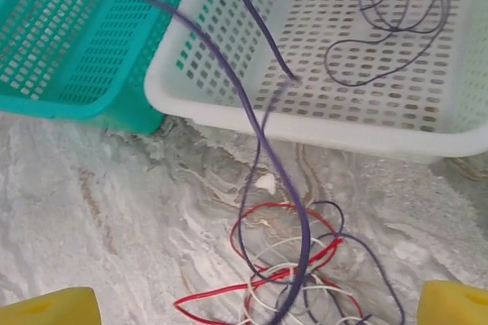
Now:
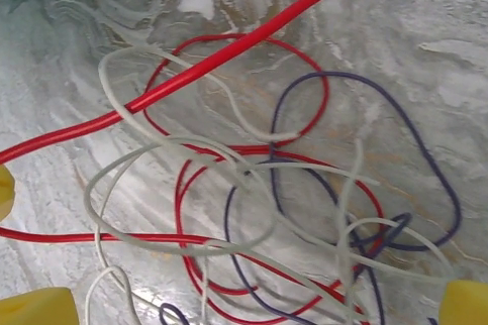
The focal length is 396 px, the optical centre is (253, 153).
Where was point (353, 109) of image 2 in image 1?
[349, 255]
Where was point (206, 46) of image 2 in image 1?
[269, 209]
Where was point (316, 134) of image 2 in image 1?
[329, 267]
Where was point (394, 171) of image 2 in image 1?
[370, 291]
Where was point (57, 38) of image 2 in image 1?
[177, 191]
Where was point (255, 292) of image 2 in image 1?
out of view
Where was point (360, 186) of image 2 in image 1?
[351, 298]
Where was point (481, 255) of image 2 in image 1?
out of view
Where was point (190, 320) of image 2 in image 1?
out of view
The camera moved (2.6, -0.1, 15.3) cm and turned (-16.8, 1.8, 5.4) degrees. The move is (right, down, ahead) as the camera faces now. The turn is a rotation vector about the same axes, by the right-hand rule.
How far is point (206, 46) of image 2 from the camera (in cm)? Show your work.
Same point in image 1: (269, 209)
Lens distortion: small
Without the rotation = (269, 209) rotated by (16.8, -1.8, -5.4) degrees = (256, 91)
Disparity in x = 256 - 206 = 50 px
Pixels from centre = 256 - 253 = 3 px
Depth = (focal length * move right - pixels from centre * move ahead) / disparity = (396 * 2.6 - 3 * 15.3) / 50 = (1029.6 - 45.9) / 50 = 983.7 / 50 = 19.7 cm
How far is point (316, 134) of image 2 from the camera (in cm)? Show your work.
Same point in image 1: (329, 267)
Lens distortion: small
Without the rotation = (329, 267) rotated by (16.8, -1.8, -5.4) degrees = (318, 141)
Disparity in y = 141 - 134 = 7 px, too small to triangulate
Depth ≈ 16.9 cm
